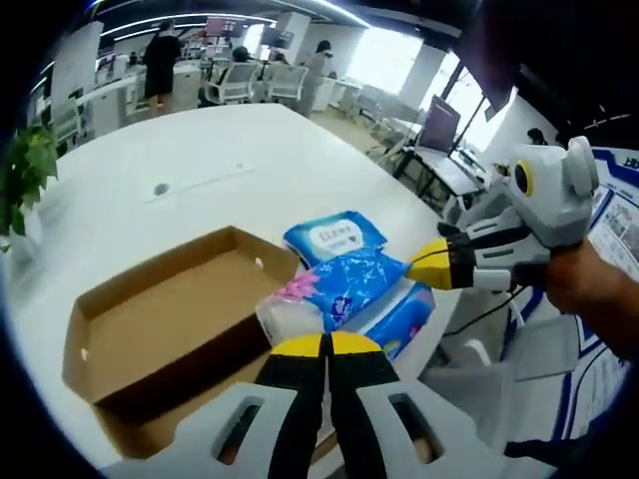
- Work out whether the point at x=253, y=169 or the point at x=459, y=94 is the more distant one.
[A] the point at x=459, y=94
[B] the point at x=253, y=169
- [A]
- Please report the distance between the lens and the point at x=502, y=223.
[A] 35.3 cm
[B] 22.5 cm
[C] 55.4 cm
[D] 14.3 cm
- [D]
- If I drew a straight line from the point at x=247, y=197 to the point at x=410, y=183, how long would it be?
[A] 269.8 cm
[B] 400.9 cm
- [A]
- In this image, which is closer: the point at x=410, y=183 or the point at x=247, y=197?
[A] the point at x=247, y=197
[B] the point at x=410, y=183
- [A]
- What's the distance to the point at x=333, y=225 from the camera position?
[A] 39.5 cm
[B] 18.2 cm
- [A]
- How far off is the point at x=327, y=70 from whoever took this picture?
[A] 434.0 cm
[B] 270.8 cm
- [B]
